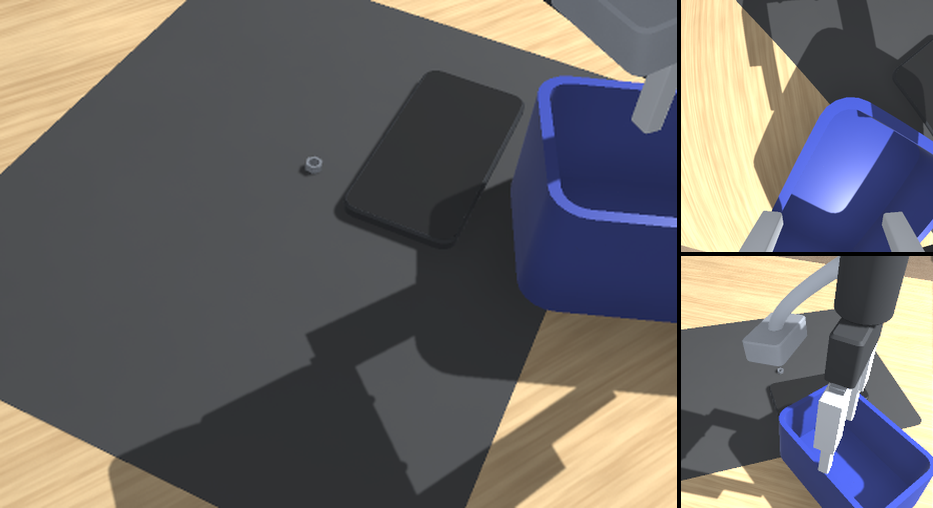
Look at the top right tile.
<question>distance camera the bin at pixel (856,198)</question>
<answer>18.5 centimeters</answer>
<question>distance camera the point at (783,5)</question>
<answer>17.5 centimeters</answer>
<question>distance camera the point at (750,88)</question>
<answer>19.3 centimeters</answer>
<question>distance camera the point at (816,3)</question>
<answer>16.9 centimeters</answer>
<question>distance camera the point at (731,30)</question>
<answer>19.0 centimeters</answer>
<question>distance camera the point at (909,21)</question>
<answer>15.4 centimeters</answer>
